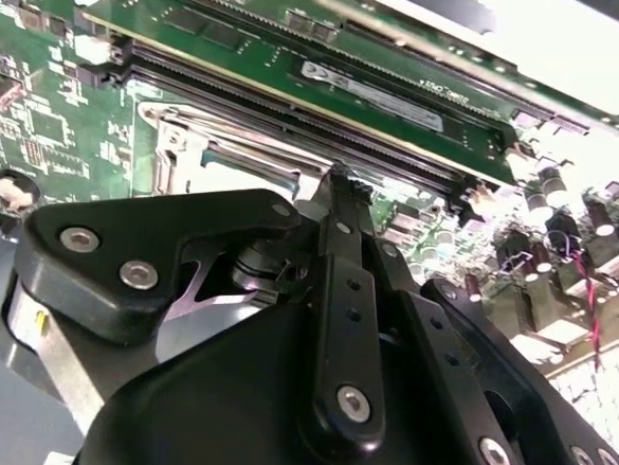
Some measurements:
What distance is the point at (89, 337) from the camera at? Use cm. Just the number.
7
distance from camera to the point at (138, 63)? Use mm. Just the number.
149
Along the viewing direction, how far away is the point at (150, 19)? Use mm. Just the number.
117
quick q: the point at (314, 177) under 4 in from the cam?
nope
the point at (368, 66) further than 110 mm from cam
yep
